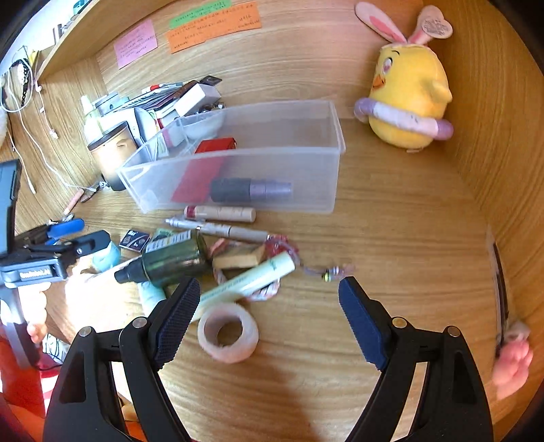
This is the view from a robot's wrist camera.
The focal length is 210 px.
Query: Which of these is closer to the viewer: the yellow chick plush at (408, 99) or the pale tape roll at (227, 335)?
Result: Going with the pale tape roll.
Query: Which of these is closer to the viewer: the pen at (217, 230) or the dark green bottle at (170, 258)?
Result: Going with the dark green bottle.
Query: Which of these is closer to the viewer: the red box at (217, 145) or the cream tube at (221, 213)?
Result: Going with the cream tube.
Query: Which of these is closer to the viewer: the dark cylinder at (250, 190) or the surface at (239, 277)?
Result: Going with the surface at (239, 277).
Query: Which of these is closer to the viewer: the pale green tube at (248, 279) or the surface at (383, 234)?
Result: Going with the pale green tube at (248, 279).
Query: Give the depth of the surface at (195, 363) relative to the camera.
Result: 0.125 meters or so.
